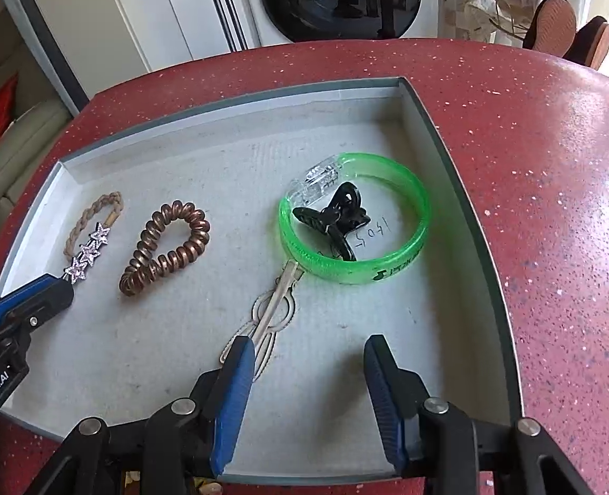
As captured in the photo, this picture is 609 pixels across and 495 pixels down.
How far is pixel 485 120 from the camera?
0.666 ft

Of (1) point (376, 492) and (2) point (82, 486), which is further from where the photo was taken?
(1) point (376, 492)

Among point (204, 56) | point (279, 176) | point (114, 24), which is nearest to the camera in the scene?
point (279, 176)

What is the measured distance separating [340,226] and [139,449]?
4.99 inches

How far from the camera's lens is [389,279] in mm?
144

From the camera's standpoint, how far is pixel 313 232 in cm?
16.4

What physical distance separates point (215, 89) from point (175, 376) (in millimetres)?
273

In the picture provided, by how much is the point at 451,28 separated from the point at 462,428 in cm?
123.1

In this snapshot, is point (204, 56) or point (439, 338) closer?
point (439, 338)

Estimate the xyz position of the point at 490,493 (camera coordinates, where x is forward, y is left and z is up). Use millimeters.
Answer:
(85, -75, -98)

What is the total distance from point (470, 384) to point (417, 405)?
0.169 feet

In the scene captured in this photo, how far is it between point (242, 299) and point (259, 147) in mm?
111

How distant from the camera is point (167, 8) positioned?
79.2cm

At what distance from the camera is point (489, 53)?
268mm

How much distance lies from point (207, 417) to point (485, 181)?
18.7cm

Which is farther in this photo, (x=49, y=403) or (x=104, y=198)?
(x=104, y=198)

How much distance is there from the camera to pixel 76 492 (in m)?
0.041

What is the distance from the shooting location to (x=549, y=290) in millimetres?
128

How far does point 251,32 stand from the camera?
0.910 metres

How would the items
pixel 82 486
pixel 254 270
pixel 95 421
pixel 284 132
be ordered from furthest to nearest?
1. pixel 284 132
2. pixel 254 270
3. pixel 95 421
4. pixel 82 486

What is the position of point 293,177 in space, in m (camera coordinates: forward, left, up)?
(0.189, 0.006, 0.042)

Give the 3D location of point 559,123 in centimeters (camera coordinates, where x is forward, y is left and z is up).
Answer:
(19.4, -21.3, 10.8)

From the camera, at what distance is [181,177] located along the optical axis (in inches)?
8.25
